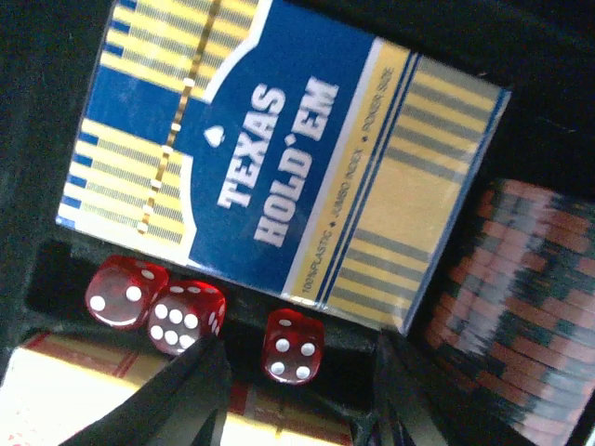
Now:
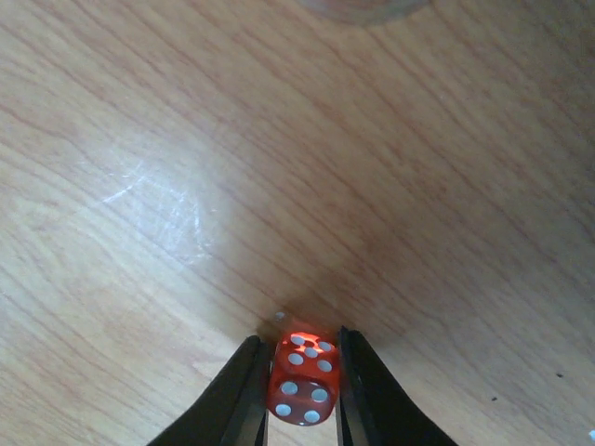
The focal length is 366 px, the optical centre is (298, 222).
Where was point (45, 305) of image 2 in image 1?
out of view
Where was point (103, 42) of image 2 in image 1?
out of view
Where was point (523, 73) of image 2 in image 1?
out of view
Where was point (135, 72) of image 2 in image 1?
out of view
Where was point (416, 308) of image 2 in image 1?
out of view
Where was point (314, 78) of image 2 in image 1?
out of view
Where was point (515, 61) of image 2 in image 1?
out of view
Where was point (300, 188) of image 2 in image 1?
out of view
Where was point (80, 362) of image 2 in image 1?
out of view
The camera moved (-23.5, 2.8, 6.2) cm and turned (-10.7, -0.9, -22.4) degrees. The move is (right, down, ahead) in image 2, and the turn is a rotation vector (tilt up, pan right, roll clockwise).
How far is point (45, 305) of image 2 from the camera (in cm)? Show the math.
In image 1: out of view, so can't triangulate
Depth ≈ 9.8 cm
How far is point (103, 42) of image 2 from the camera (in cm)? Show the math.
In image 1: out of view, so can't triangulate
Depth ≈ 7.5 cm
